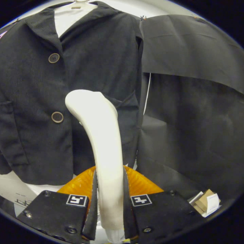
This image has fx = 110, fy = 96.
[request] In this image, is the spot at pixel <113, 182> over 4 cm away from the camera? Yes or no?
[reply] Yes
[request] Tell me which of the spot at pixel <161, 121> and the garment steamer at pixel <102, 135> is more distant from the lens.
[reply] When the spot at pixel <161, 121> and the garment steamer at pixel <102, 135> are compared by camera distance, the farther is the spot at pixel <161, 121>.
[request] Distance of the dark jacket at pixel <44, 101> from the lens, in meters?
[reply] Along the camera's viewing axis, the dark jacket at pixel <44, 101> is 0.152 m out.
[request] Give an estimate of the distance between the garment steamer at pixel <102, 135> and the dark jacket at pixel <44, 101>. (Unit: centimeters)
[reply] The segment joining the garment steamer at pixel <102, 135> and the dark jacket at pixel <44, 101> has a length of 13.2 cm.
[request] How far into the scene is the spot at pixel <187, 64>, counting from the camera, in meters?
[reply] The range from the camera to the spot at pixel <187, 64> is 0.424 m.
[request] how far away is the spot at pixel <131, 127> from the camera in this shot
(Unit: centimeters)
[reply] The range from the camera to the spot at pixel <131, 127> is 27.8 cm.
